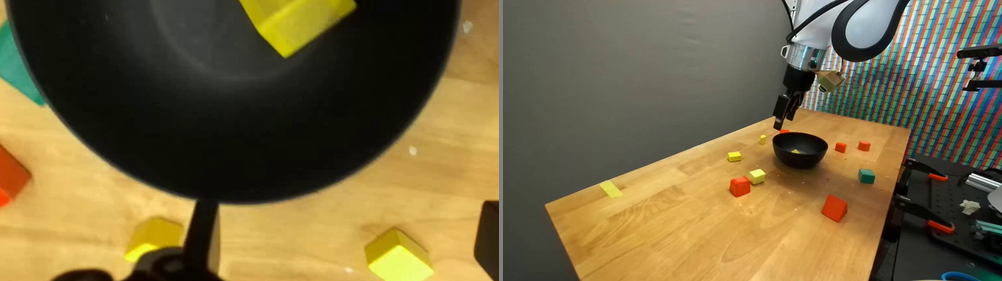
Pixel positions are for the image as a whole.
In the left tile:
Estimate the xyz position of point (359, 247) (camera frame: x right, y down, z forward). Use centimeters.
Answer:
(7.7, 7.5, 33.0)

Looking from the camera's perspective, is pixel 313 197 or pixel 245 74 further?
pixel 313 197

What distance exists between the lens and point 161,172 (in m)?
0.232

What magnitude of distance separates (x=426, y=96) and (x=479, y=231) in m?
0.062

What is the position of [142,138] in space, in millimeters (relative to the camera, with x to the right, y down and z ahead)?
(-52, -1, 237)

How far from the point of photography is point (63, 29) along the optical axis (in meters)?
0.215

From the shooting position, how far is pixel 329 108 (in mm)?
247

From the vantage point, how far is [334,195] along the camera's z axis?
30.7 centimetres

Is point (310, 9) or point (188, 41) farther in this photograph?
point (188, 41)

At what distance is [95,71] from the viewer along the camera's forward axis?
0.231m

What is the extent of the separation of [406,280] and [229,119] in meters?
0.168

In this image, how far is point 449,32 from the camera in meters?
0.183

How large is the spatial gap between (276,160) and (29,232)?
198mm

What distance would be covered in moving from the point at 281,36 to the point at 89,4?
89mm

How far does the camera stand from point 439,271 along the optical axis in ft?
1.106

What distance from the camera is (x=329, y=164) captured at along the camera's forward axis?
228mm

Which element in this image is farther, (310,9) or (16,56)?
(16,56)

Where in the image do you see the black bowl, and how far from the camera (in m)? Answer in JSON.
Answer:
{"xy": [232, 136], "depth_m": 0.256}
